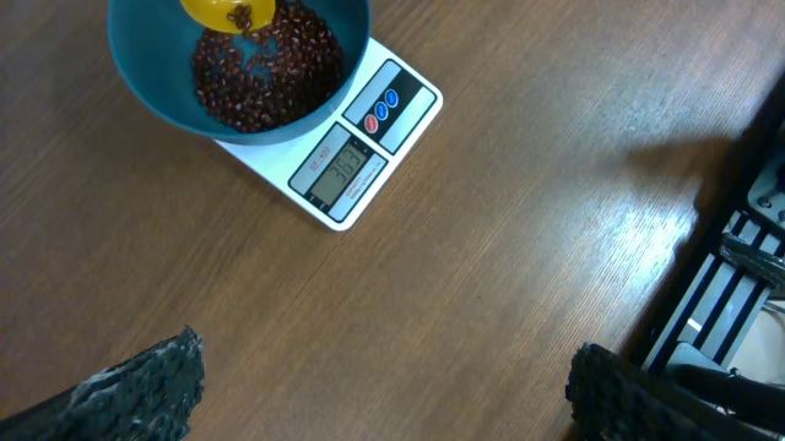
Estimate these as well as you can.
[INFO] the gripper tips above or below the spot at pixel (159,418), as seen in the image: above
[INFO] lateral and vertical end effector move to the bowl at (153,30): 171 millimetres to the left, 71 millimetres up
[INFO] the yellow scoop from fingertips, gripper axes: 134 millimetres to the left, 77 millimetres up, 264 millimetres forward
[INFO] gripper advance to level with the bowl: 243 millimetres
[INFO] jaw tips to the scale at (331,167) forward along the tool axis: 244 millimetres
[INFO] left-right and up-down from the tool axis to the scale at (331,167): 51 millimetres to the left, 33 millimetres down
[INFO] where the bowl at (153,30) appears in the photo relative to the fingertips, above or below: above
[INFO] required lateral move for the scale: left
